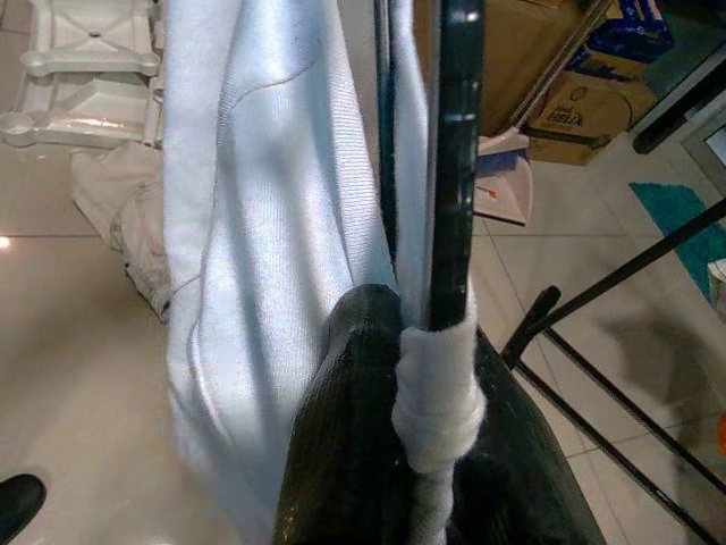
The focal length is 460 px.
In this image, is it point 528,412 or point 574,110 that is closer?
point 528,412

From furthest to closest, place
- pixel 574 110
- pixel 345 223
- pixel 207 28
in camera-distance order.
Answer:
1. pixel 574 110
2. pixel 207 28
3. pixel 345 223

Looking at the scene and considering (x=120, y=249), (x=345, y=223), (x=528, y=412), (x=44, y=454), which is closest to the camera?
(x=528, y=412)

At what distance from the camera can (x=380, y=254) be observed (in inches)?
3.69

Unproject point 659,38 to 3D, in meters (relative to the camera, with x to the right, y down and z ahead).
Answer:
(0.748, -0.579, 1.144)

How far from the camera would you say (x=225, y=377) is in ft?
0.362

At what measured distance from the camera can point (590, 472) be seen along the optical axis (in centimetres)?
91.2

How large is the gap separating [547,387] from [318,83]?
101.3cm

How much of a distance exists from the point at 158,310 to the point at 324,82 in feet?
2.594

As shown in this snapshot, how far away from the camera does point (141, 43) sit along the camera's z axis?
1.024 metres

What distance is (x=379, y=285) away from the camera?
0.089 metres

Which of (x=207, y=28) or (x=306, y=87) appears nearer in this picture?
(x=306, y=87)

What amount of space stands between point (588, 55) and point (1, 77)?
1352 mm

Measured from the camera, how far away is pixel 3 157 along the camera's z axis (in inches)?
34.13

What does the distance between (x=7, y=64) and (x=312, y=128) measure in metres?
1.210

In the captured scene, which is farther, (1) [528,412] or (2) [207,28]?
(2) [207,28]

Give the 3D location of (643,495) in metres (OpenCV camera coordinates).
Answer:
(0.572, 0.462, 0.925)

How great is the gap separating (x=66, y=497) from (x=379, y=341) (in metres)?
0.775

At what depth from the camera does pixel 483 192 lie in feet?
4.154

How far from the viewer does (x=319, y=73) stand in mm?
102

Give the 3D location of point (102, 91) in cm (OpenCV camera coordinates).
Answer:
(-56.9, -38.7, 99.4)

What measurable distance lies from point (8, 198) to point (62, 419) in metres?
0.428

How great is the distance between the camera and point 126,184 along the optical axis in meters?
0.882
